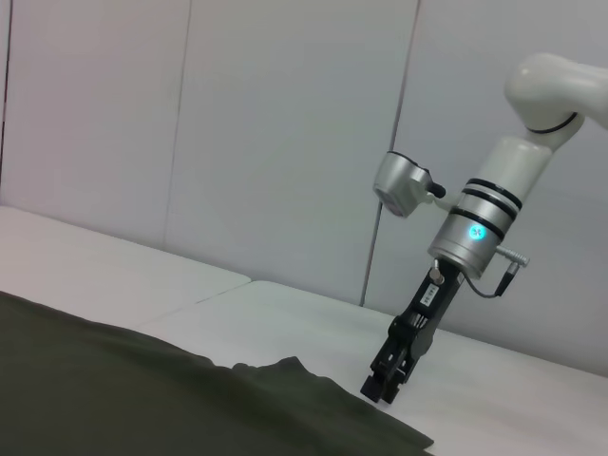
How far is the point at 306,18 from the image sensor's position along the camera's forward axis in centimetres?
87.4

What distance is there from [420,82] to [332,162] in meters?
0.174

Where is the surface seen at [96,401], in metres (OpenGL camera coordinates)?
(-0.172, -0.145, -0.498)

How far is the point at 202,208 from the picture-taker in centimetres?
99.2

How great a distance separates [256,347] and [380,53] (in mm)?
455

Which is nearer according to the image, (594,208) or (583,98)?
(583,98)

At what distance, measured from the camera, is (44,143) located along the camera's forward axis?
109.9cm

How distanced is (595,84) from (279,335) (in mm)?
436

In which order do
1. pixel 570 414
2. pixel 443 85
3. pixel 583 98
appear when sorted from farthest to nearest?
1. pixel 443 85
2. pixel 570 414
3. pixel 583 98

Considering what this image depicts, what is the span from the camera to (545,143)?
0.559 metres

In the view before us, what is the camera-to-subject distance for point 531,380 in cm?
70.6

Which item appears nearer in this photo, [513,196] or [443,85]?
[513,196]

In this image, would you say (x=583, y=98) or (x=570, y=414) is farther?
(x=570, y=414)

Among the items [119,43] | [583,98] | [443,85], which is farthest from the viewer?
[119,43]

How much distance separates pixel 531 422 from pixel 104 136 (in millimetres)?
825

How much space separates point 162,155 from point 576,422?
0.737 meters

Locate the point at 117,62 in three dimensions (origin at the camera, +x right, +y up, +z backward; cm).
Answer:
(-31.3, 29.5, -101.5)

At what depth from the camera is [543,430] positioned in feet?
1.901

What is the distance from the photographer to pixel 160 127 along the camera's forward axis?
100.2cm

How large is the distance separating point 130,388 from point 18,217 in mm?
693

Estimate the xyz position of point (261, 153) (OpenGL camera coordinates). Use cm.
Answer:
(-5.8, 12.7, -93.3)

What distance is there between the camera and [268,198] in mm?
940

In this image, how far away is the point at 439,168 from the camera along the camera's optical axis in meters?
0.826
